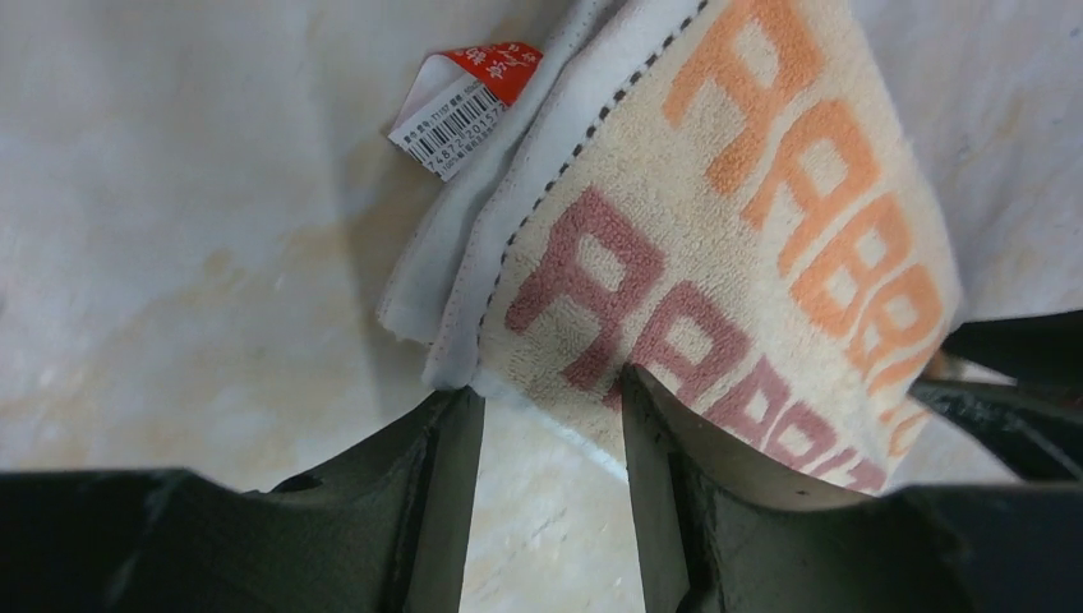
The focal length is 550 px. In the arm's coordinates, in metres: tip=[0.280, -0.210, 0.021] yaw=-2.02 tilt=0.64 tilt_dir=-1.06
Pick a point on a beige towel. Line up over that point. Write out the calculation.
Beige towel: at (727, 256)
Where the gripper would land: (550, 378)
Offset right in the image: about 0.051 m
Offset up in the image: about 0.029 m
Image right, in the arm's axes = (cos(yaw), sin(yaw)) = (cos(-2.02), sin(-2.02)) = (-0.434, -0.901)
Image up, in the arm's axes = (-sin(yaw), cos(yaw)) = (0.901, -0.434)
Move = offset right * image right + offset up * image up = 0.051 * (-0.434, -0.901) + 0.029 * (0.901, -0.434) = (0.004, -0.059) m
New position = tip + move = (0.280, -0.210) + (0.004, -0.059) = (0.284, -0.269) m
Length of the move = sqrt(0.004^2 + (-0.059)^2) = 0.059 m
Already lined up (within 0.02 m)? 0.059 >= 0.02, so no
